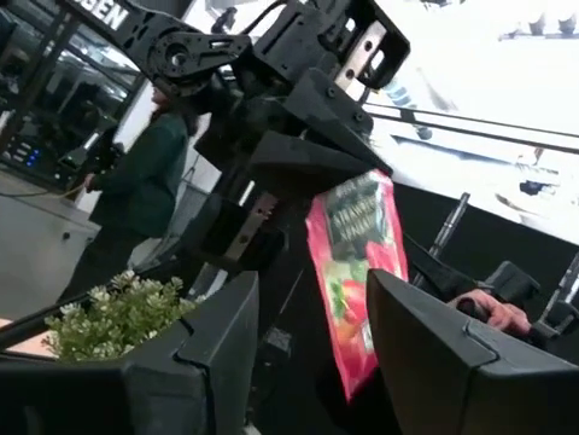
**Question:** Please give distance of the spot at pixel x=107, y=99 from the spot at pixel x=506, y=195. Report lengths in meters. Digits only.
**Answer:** 3.611

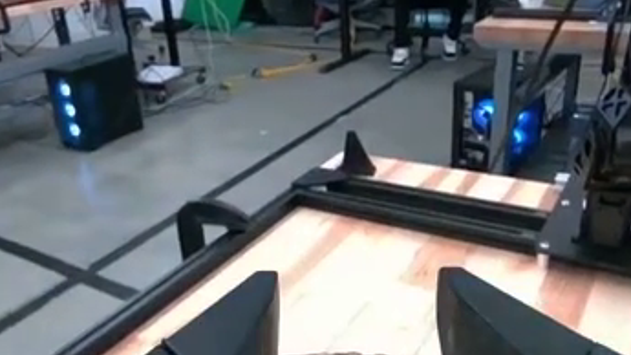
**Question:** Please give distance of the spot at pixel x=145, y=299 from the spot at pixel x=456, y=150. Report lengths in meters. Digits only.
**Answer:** 2.169

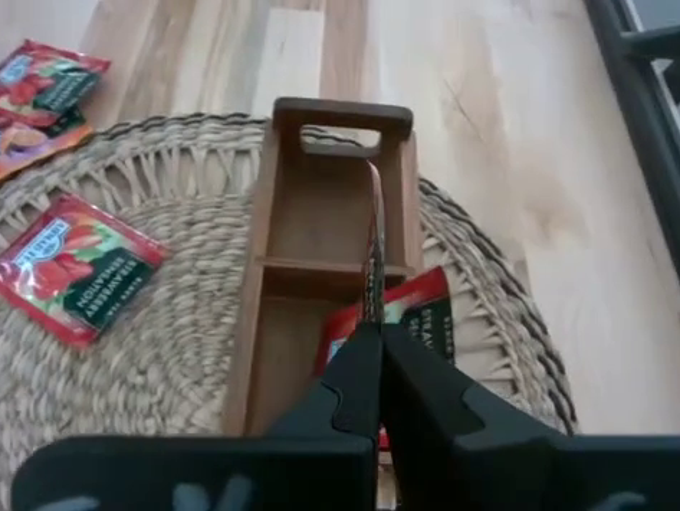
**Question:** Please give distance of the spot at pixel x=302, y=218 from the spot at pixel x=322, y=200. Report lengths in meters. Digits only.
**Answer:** 0.016

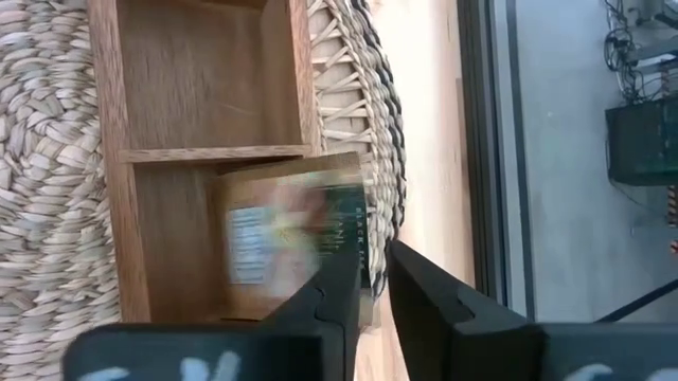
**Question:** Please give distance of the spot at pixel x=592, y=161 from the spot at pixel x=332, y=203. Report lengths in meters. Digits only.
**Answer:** 2.355

